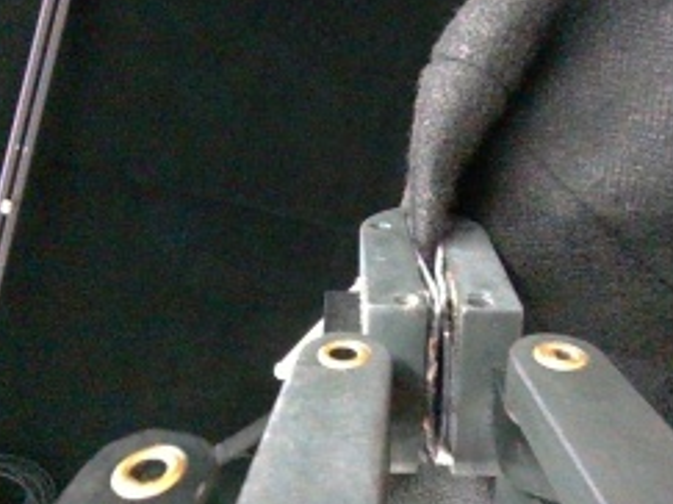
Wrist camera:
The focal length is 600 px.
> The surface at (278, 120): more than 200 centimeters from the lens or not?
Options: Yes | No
No
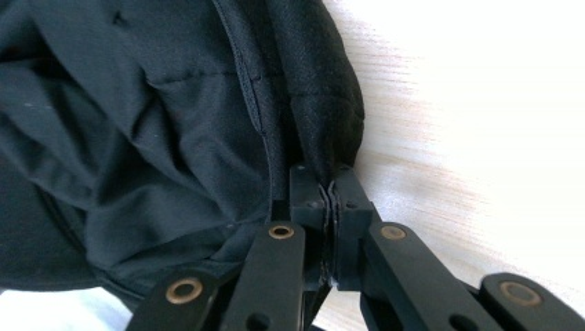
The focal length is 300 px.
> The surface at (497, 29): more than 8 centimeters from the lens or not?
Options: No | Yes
Yes
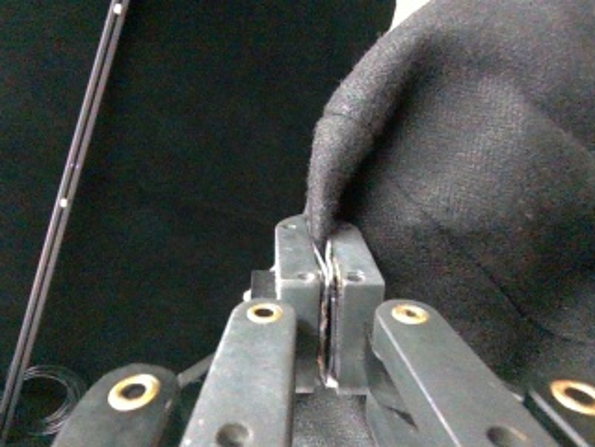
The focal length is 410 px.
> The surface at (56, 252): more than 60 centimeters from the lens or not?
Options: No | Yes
Yes
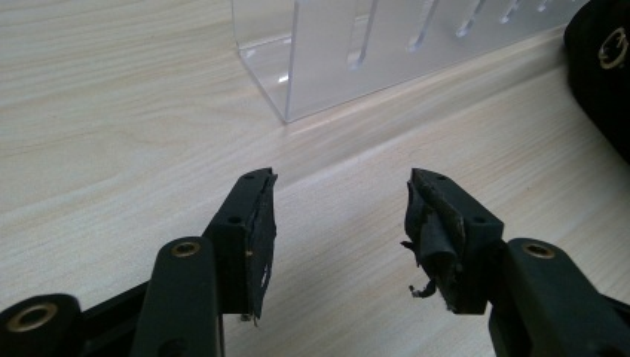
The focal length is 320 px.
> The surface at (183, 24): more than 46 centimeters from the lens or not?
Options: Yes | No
No
